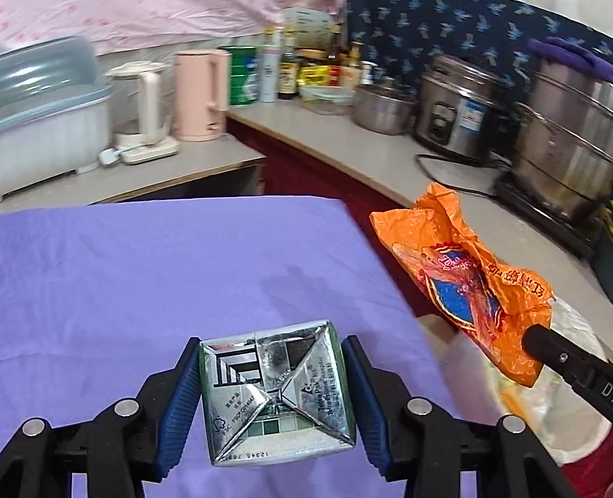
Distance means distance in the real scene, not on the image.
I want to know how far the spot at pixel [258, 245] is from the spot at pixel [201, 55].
0.549 meters
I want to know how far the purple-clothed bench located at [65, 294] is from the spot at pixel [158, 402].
0.350 meters
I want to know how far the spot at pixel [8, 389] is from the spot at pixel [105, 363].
0.117 meters
